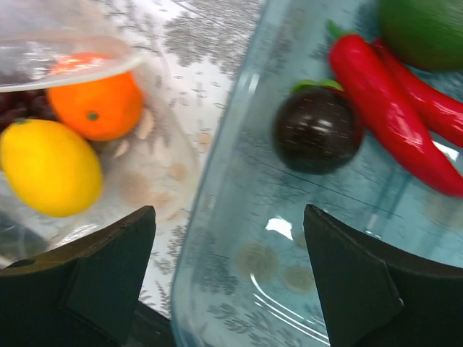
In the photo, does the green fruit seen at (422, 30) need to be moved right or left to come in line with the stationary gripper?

left

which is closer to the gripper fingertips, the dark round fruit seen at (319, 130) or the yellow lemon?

the dark round fruit

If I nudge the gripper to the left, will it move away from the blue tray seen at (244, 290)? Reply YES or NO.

YES

